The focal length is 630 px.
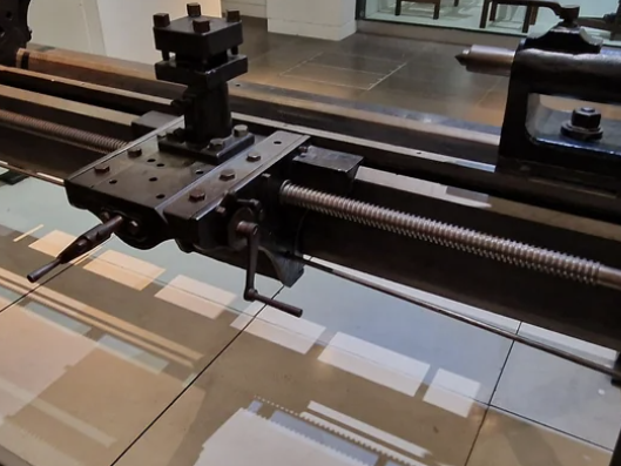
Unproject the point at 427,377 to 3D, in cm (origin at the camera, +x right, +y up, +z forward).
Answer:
(29, -36, 166)

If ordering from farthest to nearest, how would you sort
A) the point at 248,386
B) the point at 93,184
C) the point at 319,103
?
the point at 248,386 → the point at 319,103 → the point at 93,184

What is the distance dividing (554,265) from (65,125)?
39.7 inches

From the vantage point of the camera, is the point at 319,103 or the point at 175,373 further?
the point at 175,373

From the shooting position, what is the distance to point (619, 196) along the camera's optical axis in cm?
100

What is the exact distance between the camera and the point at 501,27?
4.57m

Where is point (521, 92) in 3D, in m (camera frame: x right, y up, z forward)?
(0.32, 0.22, 0.98)

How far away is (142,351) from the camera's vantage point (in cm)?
169

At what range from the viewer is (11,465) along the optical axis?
142 cm

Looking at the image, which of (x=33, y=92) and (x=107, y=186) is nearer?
(x=107, y=186)

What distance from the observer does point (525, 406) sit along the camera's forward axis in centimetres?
160

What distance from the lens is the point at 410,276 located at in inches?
45.5

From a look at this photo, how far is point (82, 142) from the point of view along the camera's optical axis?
126 centimetres

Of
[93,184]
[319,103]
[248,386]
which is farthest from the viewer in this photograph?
[248,386]

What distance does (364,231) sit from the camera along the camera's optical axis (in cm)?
114

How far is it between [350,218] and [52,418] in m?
0.94

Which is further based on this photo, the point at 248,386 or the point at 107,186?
the point at 248,386

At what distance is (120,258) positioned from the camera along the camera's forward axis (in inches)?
81.0

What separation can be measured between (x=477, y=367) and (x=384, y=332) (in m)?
0.25

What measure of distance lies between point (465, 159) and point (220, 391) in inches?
33.8

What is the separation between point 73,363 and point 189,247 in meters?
0.89

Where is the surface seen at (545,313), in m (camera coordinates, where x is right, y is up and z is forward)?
(0.38, -0.13, 1.09)

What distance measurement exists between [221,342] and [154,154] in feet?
2.58
